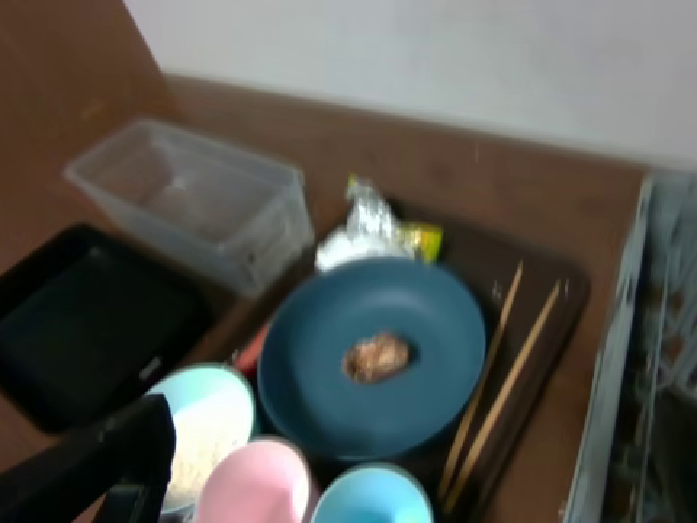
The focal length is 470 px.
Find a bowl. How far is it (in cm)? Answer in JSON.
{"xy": [375, 494], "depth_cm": 30.8}
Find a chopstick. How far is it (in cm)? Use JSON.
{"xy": [552, 298], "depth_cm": 47.4}
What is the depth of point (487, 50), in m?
0.59
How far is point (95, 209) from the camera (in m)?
0.69
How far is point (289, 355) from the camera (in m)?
0.45
